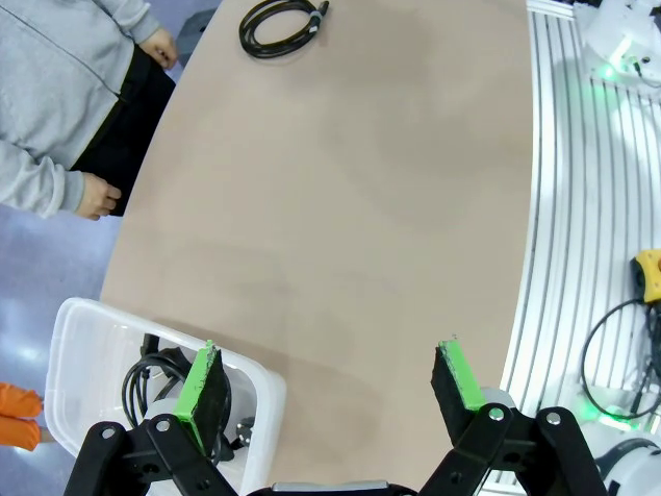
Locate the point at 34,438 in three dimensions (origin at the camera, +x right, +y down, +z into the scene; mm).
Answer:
(-1305, 829, 1129)

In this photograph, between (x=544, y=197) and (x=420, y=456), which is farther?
(x=544, y=197)

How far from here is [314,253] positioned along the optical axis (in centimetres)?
47.2

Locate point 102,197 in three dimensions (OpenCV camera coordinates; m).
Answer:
(-0.468, -0.106, 0.673)

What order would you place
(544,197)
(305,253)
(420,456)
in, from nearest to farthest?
(420,456)
(305,253)
(544,197)

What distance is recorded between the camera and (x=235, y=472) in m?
0.42

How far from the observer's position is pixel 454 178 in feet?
1.49

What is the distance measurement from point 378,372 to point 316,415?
3.58 inches

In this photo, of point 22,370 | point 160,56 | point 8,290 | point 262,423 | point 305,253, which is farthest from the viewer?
point 8,290

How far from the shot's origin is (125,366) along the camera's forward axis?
1.611ft

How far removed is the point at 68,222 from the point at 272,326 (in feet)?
6.67

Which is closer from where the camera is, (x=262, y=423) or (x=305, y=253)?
(x=262, y=423)

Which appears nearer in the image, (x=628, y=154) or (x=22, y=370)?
(x=628, y=154)

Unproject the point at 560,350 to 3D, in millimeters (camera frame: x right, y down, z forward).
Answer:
(360, 159, 498)

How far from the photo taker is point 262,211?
50.4cm

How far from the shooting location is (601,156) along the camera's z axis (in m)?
0.55

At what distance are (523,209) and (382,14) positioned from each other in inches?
15.64

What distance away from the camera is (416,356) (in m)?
0.41

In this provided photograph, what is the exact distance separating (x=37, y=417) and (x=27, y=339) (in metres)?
0.74

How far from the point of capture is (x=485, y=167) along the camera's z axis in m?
0.45

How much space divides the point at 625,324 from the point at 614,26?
1.860ft

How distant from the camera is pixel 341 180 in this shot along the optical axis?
488 millimetres

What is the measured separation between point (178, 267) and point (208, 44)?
1.414 ft
